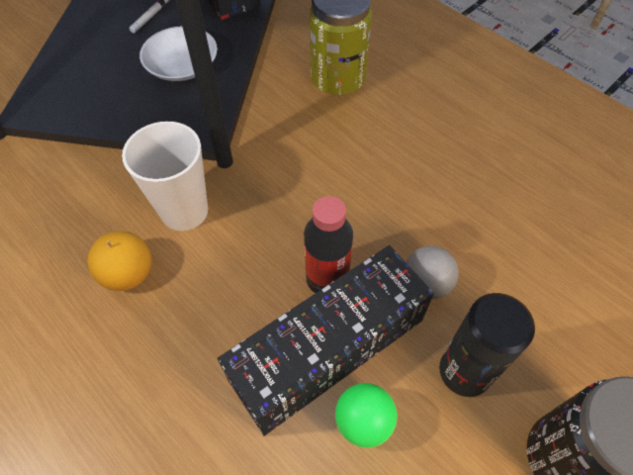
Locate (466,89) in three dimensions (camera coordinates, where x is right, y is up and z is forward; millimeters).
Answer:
(209, 206, 758)

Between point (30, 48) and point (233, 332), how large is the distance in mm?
558

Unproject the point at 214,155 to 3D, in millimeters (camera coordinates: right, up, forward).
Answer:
(-129, 103, 685)

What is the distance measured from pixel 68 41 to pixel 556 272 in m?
0.732

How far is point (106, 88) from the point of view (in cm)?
74.0

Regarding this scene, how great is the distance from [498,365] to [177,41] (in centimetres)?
61.3

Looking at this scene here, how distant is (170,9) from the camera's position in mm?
827

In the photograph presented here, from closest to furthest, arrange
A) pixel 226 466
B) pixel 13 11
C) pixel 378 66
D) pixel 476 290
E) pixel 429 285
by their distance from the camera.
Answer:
pixel 226 466
pixel 429 285
pixel 476 290
pixel 378 66
pixel 13 11

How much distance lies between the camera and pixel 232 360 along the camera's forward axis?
485mm

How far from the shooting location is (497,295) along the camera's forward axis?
1.467ft

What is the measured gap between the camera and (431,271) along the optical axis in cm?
54.9

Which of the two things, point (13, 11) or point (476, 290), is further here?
point (13, 11)

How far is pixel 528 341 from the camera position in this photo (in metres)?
0.429

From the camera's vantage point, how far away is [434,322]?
1.897ft

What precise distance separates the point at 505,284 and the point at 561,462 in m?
0.208

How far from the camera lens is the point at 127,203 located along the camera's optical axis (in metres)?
0.660

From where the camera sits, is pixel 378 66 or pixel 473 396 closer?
pixel 473 396

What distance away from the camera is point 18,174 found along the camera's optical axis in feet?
2.243

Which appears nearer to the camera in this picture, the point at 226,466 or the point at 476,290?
the point at 226,466

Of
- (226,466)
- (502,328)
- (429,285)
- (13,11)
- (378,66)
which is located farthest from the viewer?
(13,11)

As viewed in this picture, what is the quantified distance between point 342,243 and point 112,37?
524mm

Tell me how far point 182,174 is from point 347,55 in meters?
0.283

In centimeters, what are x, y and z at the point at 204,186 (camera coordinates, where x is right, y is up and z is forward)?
(-12.6, 5.7, 60.7)
